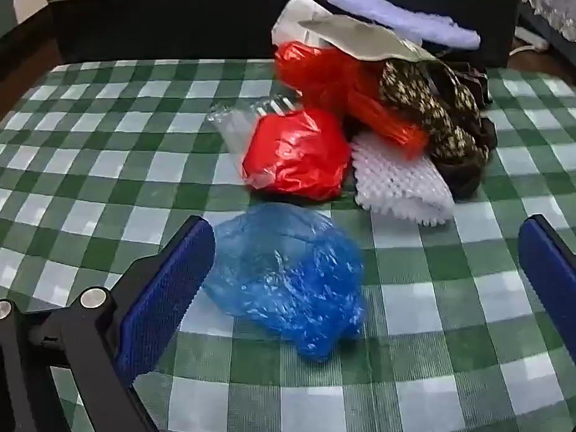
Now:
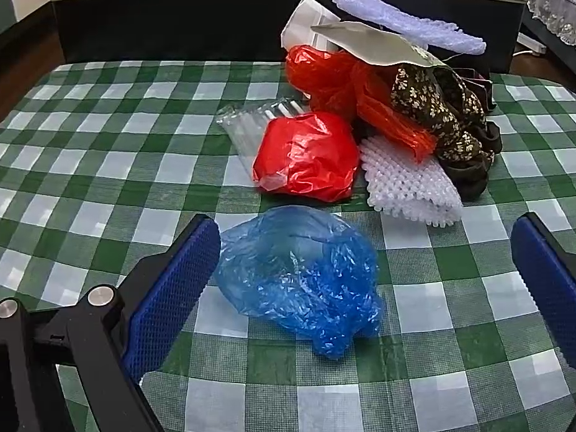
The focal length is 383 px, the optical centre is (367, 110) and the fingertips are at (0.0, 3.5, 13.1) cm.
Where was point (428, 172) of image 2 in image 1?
[419, 169]
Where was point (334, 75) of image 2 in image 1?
[324, 71]
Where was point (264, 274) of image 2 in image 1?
[248, 273]
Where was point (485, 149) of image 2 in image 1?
[478, 145]
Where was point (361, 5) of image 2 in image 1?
[352, 0]
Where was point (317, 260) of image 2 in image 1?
[301, 259]
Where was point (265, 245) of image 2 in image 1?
[248, 244]
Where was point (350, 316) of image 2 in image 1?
[332, 317]
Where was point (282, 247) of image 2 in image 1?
[266, 246]
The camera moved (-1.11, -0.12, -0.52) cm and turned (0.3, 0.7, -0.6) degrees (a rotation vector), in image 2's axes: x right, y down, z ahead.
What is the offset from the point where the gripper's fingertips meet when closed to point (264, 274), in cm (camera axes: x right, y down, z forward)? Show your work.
Same point in image 1: (248, 273)
Lens distortion: too large to triangulate
Depth by eye ≈ 18.2 cm
Right of the camera ≈ -5.4 cm
Down from the camera ≈ 8.5 cm
From the fingertips = (right, down, depth) − fingertips = (-5.4, 8.5, 18.2) − (0.0, 3.5, 13.1) = (-5.4, 5.0, 5.1) cm
If I closed now, would that point be between the fingertips? no
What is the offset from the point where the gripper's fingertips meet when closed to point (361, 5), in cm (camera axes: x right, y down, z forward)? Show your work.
Same point in image 1: (352, 0)
Lens distortion: small
With the camera's turn undone = (352, 0) rotated by (-0.3, -0.7, 0.6) degrees = (348, 2)
Shift in x = 348 − 361 = -13 px
Pixels from centre = 348 − 367 = -19 px
Depth = (focal length × move right − pixels from centre × move ahead) ÷ shift = (383 × (-1.11) − (-19) × (-0.52)) ÷ (-13) = (-425.13 − 9.88) ÷ (-13) = -435.01 ÷ (-13) = 33.5 cm
Right of the camera ≈ -0.6 cm
Down from the camera ≈ -9.4 cm
From the fingertips = (right, down, depth) − fingertips = (-0.6, -9.4, 33.5) − (0.0, 3.5, 13.1) = (-0.6, -12.9, 20.4) cm
If I closed now, would that point be between the fingertips? no
